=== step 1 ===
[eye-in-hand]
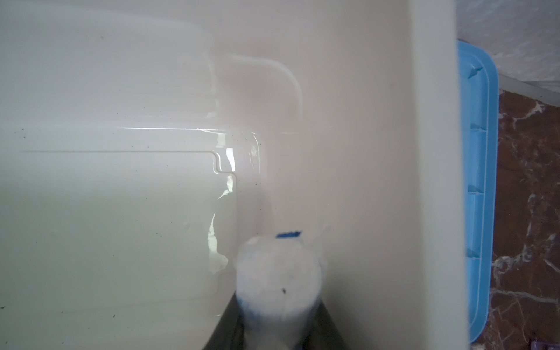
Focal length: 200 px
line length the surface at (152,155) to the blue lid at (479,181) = 0.38 m
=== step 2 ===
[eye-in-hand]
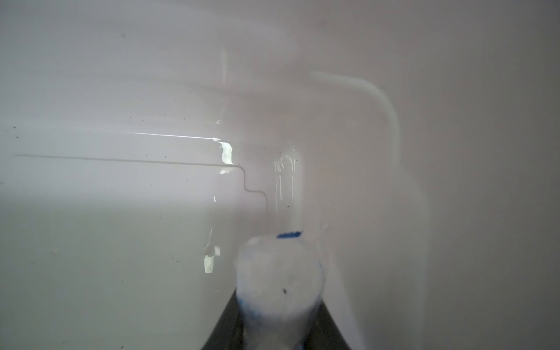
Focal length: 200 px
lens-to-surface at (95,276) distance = 0.16 m
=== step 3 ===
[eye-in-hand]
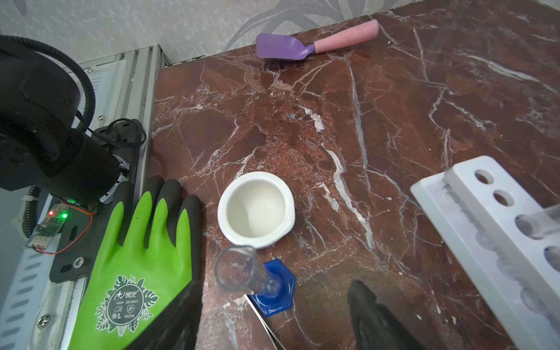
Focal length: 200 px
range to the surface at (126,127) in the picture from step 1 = 0.18 m
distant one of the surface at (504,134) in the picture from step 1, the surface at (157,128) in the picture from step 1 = The surface at (504,134) in the picture from step 1
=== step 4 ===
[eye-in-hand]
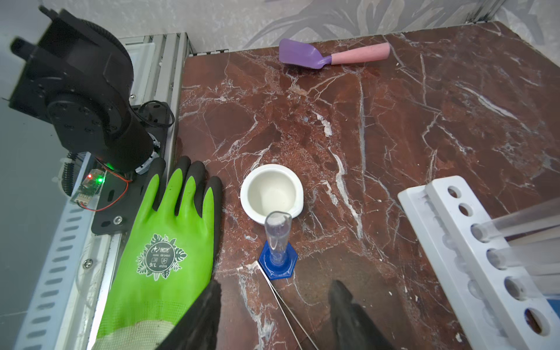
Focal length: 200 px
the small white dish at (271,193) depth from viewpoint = 0.25 m
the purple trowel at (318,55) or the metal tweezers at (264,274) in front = The metal tweezers
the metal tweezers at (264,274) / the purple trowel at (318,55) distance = 0.37 m
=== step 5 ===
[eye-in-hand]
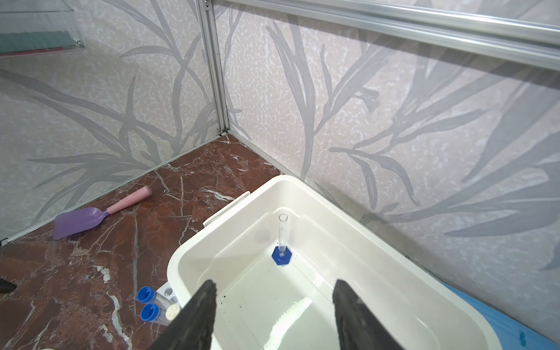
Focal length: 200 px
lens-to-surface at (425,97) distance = 0.31 m
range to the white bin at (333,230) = 0.33 m
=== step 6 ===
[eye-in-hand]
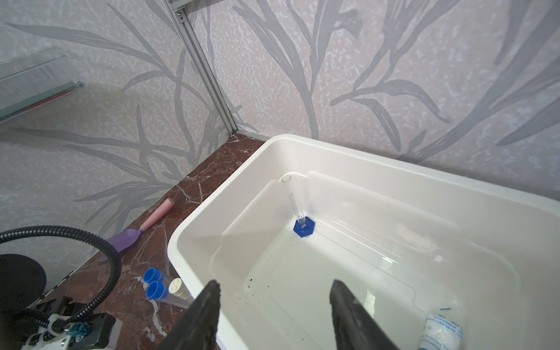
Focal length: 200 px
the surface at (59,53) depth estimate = 0.45 m
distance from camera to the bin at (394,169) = 0.22 m
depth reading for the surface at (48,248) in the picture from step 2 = 0.15 m
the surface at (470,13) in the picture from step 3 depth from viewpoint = 0.36 m
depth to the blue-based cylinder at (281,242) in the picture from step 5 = 0.41 m
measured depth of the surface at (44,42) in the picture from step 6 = 0.43 m
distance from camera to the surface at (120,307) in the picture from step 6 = 0.41 m
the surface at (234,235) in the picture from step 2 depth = 0.17 m
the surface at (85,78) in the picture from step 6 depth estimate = 0.49 m
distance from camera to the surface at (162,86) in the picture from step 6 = 0.61 m
